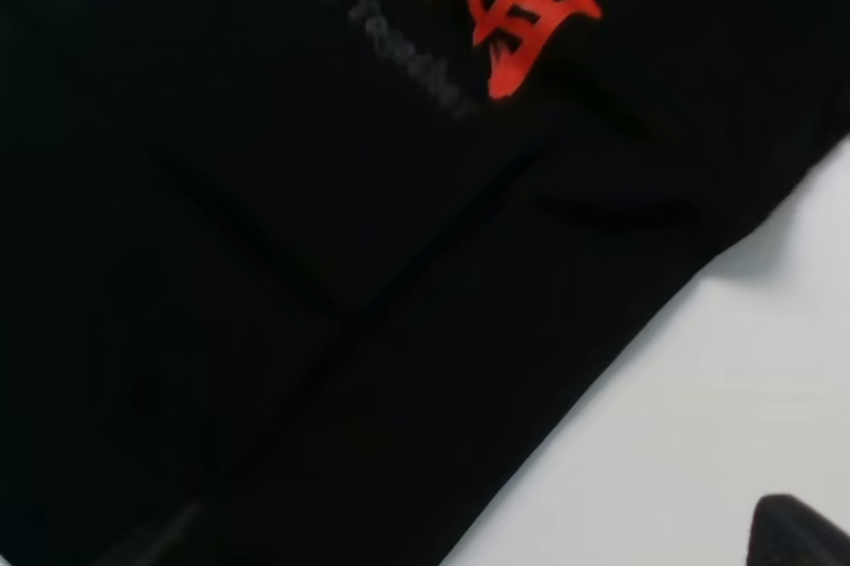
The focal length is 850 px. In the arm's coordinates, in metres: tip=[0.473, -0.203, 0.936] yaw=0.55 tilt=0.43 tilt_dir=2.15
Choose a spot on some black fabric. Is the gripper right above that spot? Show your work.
Black fabric: pixel (318, 278)
Where the gripper would land: (467, 408)
Offset right in the image ≈ -0.057 m
Offset up in the image ≈ 0.050 m
Image right, in the arm's axes = (cos(yaw), sin(yaw)) = (cos(0.55), sin(0.55)) = (0.853, 0.523)
Image up, in the arm's axes = (-sin(yaw), cos(yaw)) = (-0.523, 0.853)
Move = offset right × image right + offset up × image up = -0.057 × (0.853, 0.523) + 0.050 × (-0.523, 0.853) = (-0.075, 0.013) m
New position = tip + move = (0.473, -0.203) + (-0.075, 0.013) = (0.398, -0.190) m
Distance to move = √((-0.075)² + 0.013²) = 0.076 m
Lined up (within 0.02 m)? 0.076 ≥ 0.02, so no
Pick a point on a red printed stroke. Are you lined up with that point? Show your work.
Red printed stroke: pixel (506, 64)
Where the gripper would land: (467, 408)
Offset right in the image ≈ 0.017 m
Offset up in the image ≈ 0.136 m
Image right, in the arm's axes = (cos(yaw), sin(yaw)) = (cos(0.55), sin(0.55)) = (0.853, 0.523)
Image up, in the arm's axes = (-sin(yaw), cos(yaw)) = (-0.523, 0.853)
Move = offset right × image right + offset up × image up = 0.017 × (0.853, 0.523) + 0.136 × (-0.523, 0.853) = (-0.057, 0.125) m
New position = tip + move = (0.473, -0.203) + (-0.057, 0.125) = (0.416, -0.078) m
Distance to move = √((-0.057)² + 0.125²) = 0.137 m
Lined up (within 0.02 m)? 0.137 ≥ 0.02, so no
